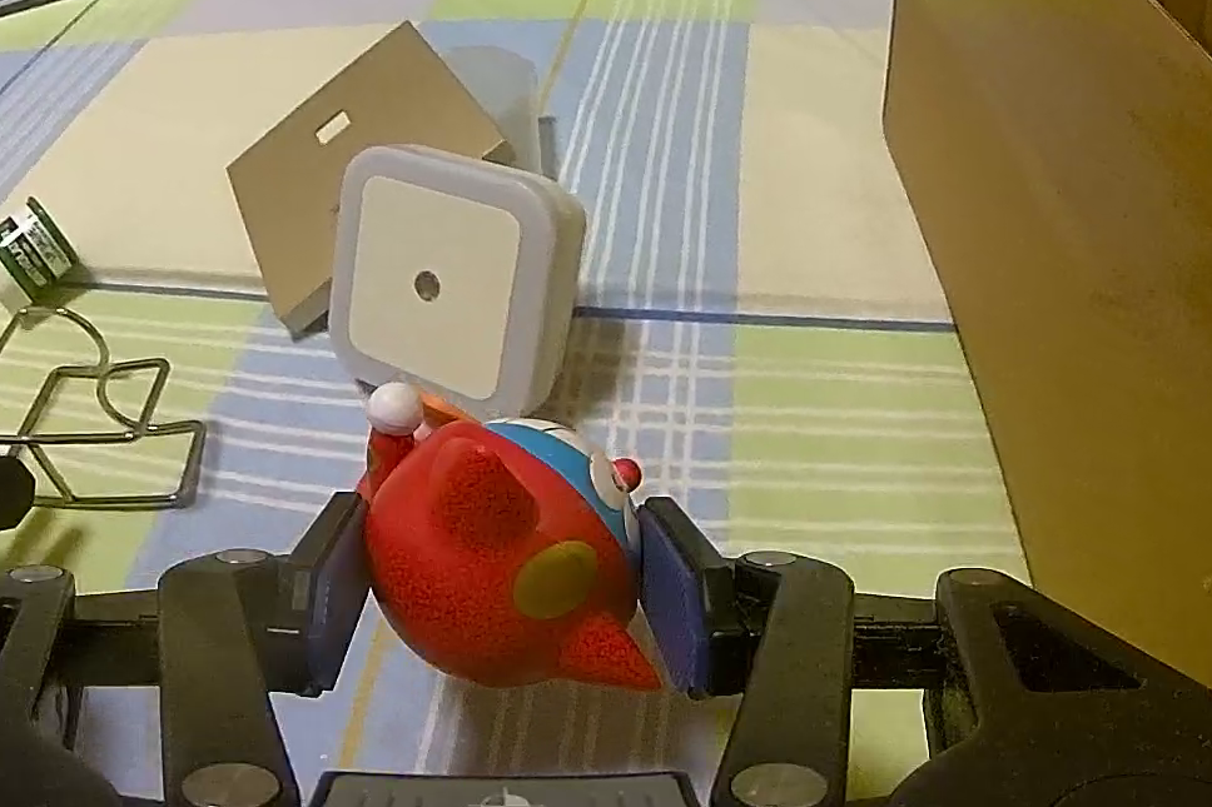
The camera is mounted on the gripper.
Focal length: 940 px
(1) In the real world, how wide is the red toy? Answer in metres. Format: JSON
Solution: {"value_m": 0.036}
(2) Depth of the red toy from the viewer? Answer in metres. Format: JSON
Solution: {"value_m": 0.115}
